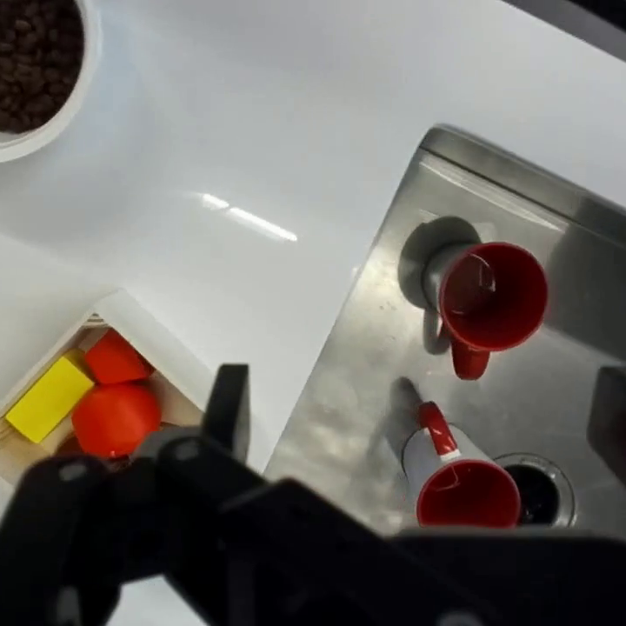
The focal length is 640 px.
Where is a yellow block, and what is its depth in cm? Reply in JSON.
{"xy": [36, 414], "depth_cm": 42.8}
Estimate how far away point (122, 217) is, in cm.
43.8
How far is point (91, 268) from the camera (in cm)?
44.4
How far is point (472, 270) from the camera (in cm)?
55.5
